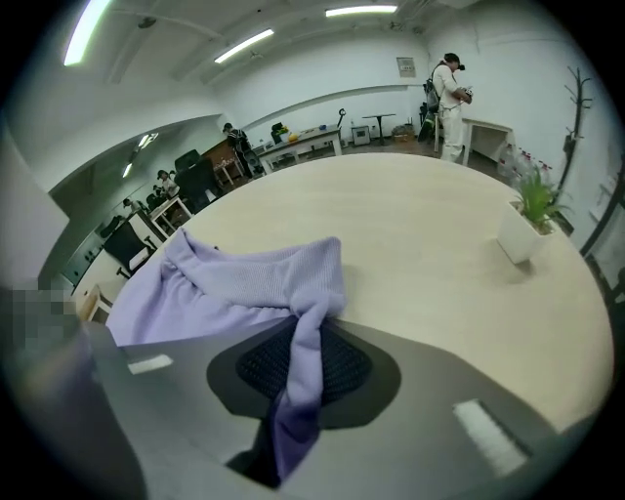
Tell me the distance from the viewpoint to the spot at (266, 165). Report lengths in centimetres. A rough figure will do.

About 133 centimetres.

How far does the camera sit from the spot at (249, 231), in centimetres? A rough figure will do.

Estimated at 24 centimetres.

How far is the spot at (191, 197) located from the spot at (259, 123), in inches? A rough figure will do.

Close to 137 inches.

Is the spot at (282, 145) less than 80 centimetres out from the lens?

no

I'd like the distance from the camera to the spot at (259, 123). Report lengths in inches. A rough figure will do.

Maybe 135 inches.

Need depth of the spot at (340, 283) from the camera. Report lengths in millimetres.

About 111 millimetres.

